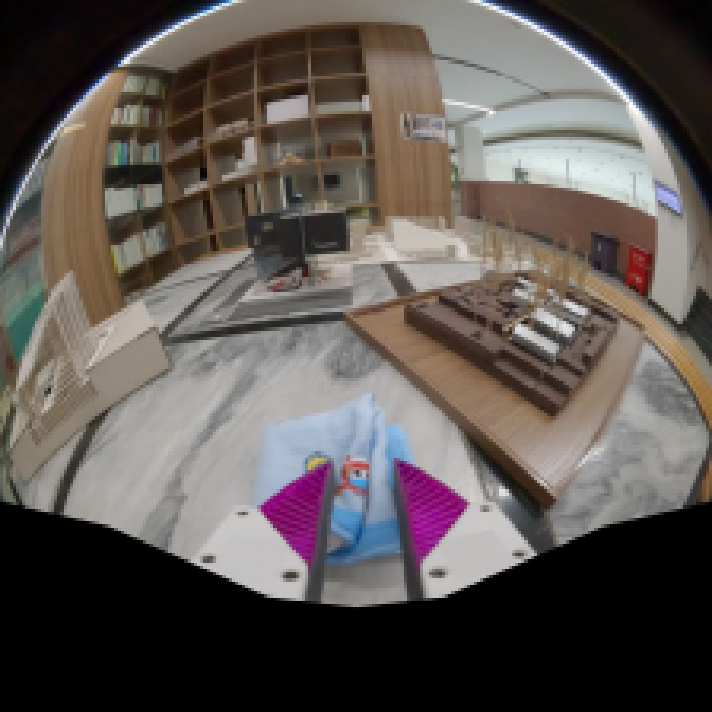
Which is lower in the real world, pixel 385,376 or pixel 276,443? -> pixel 385,376
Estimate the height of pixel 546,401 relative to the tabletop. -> 19 millimeters
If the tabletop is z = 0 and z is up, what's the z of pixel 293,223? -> 174 millimeters
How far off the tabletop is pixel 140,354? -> 56 millimeters
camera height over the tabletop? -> 224 millimeters
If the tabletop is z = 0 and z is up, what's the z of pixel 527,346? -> 34 millimeters
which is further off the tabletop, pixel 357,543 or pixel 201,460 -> pixel 357,543
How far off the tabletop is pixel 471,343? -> 31 millimeters
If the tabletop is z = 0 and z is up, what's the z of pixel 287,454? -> 43 millimeters
